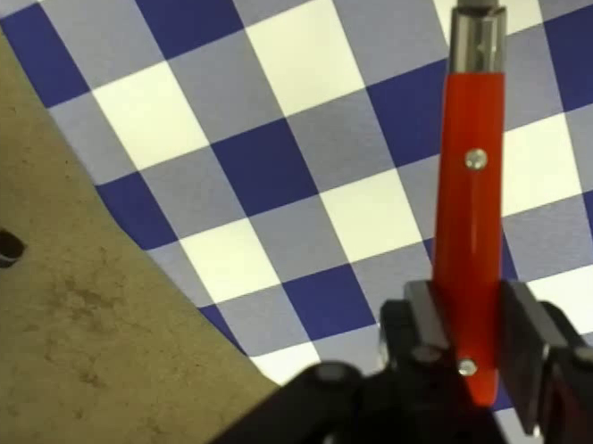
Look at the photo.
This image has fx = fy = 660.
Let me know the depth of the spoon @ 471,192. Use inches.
Around 6.0 inches.
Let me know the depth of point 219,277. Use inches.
Around 14.4 inches.
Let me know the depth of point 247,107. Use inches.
Around 12.5 inches.
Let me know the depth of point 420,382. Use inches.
Around 4.6 inches.
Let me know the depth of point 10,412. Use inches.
Around 59.0 inches.
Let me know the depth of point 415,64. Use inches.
Around 11.6 inches.
